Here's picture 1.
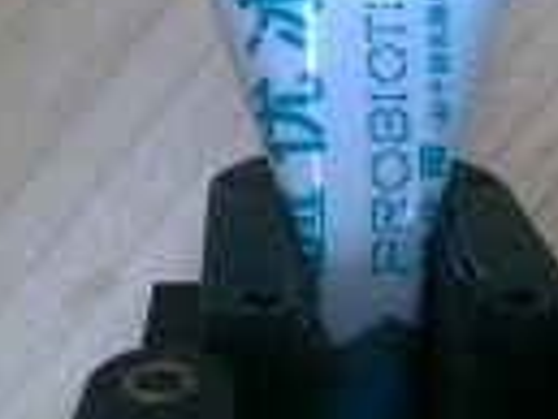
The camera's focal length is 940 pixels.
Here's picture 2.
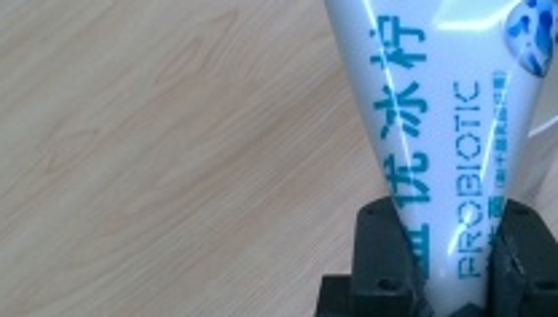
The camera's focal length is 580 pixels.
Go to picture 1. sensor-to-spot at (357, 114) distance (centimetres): 9
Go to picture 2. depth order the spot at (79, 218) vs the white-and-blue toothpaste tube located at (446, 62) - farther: spot at (79, 218)
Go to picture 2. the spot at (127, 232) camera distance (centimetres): 29
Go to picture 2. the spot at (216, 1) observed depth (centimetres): 35
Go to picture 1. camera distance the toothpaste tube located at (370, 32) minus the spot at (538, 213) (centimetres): -6
